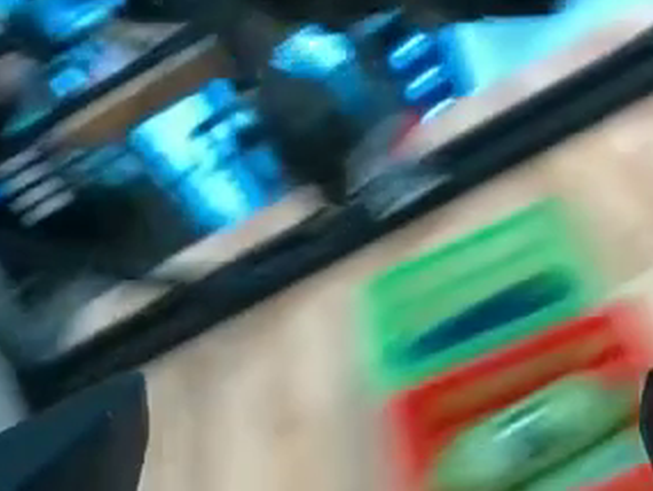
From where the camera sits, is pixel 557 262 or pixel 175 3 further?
pixel 557 262

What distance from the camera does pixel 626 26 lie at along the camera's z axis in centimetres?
73.7

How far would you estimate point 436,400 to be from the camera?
0.44m

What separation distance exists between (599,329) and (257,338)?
0.35m

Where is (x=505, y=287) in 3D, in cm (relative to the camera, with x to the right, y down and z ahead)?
(13.3, 3.2, 55.0)

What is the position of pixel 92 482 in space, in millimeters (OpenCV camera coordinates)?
(-27, 28, 86)

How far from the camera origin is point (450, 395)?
44.2 centimetres

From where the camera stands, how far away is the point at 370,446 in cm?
50.9

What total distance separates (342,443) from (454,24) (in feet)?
1.04

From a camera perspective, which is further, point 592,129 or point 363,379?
point 592,129

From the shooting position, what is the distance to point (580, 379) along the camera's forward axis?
0.40 m

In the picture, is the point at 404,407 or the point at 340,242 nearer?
the point at 404,407

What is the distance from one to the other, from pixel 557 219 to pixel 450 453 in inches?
7.97

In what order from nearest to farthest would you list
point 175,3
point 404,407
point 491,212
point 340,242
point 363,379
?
point 175,3, point 404,407, point 363,379, point 491,212, point 340,242

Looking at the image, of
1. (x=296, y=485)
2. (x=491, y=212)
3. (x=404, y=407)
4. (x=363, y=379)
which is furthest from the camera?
(x=491, y=212)

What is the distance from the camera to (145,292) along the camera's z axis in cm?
79.4

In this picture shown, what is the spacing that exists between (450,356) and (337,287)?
0.796 ft

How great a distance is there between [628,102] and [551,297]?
0.25 meters

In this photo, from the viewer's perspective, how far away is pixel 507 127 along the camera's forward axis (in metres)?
0.71

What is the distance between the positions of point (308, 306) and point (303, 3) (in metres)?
0.38

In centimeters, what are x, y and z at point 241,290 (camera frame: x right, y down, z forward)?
(-8.3, 4.5, 73.7)

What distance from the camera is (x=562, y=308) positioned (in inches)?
17.31

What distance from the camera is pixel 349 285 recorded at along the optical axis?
2.232 feet
